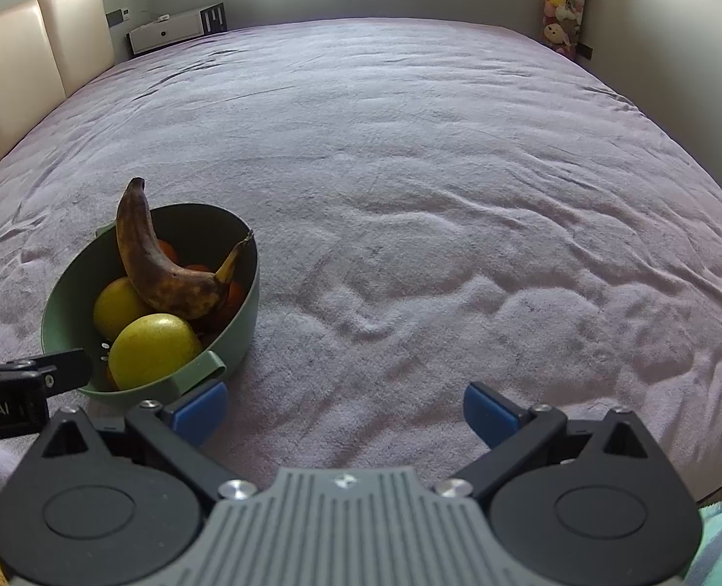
The spot at pixel (139, 414) to the banana seen at (161, 261), how far in m? A rough figure will do. Digits only.
0.21

What is the depth value of the bowl seen at (239, 325) in m? A rough figure will do. Digits only.
0.23

Compare the depth of the apple seen at (153, 349) and the banana seen at (161, 261); which is closer to the camera?
apple

How far does the camera sit from the spot at pixel (451, 161) in m? A rough figure will do. Digits only.
0.45

I need the actual distance from the bedspread seen at (450, 188) to the apple seen at (153, 349), not the on-screen one. (Unit: m) A rough figure will do. Digits only.
0.35

The spot at pixel (526, 19) vs the bedspread seen at (450, 188), which is nearer the lens?
bedspread seen at (450, 188)

Say which is more distant from the camera: the spot at pixel (467, 6) or the spot at pixel (147, 173).
spot at pixel (467, 6)

Check which of the spot at pixel (575, 436) and the spot at pixel (262, 284) is farther from the camera.
spot at pixel (262, 284)

